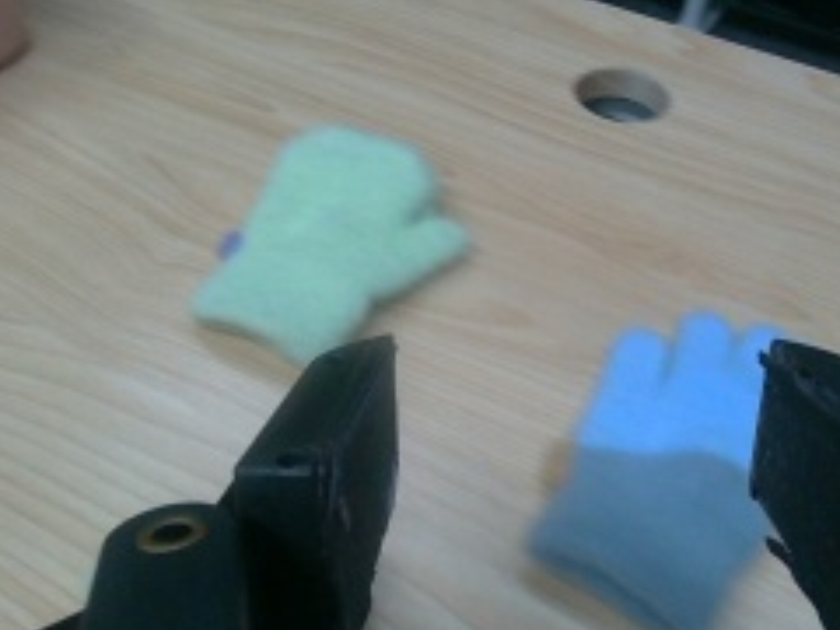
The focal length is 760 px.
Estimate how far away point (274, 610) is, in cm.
7.7
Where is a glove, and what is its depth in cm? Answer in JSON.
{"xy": [348, 236], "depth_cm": 28.2}
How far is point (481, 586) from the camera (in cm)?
22.3
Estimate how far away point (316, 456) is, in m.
0.073
